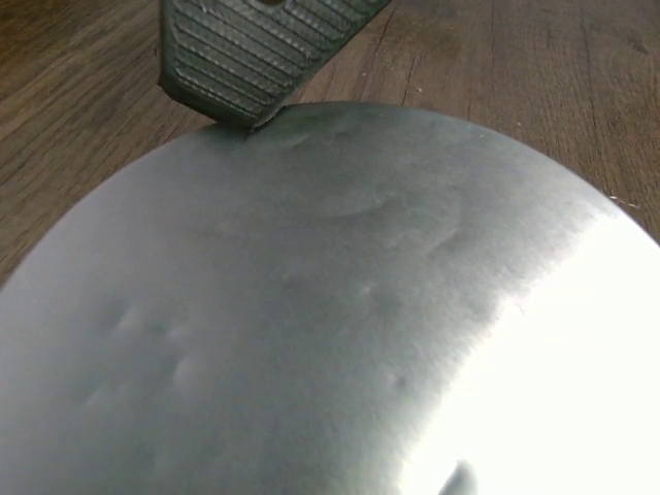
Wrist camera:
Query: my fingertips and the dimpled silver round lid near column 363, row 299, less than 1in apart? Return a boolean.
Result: false
